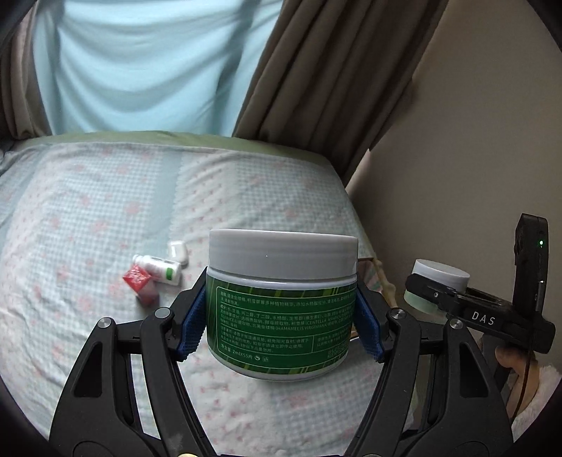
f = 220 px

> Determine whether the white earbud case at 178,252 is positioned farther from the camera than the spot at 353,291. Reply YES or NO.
YES
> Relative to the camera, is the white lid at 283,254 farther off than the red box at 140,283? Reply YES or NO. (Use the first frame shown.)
NO
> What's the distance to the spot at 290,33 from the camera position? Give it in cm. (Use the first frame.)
46.9 cm
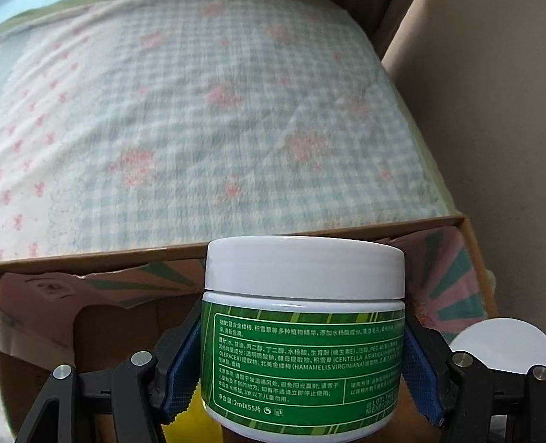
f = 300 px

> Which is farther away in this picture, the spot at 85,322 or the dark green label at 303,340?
the spot at 85,322
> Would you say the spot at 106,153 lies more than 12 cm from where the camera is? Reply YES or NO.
YES
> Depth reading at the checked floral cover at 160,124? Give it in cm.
27.0 cm
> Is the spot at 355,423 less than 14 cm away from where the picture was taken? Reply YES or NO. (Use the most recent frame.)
YES
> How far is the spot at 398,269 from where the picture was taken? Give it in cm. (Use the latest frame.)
8.6 cm
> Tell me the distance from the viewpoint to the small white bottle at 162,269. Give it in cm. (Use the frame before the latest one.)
37.1 cm
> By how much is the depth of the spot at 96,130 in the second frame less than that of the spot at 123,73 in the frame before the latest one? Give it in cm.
27.0 cm
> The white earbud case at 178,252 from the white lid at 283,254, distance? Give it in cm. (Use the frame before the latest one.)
44.0 cm
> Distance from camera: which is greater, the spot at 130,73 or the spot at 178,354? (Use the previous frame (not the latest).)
the spot at 130,73
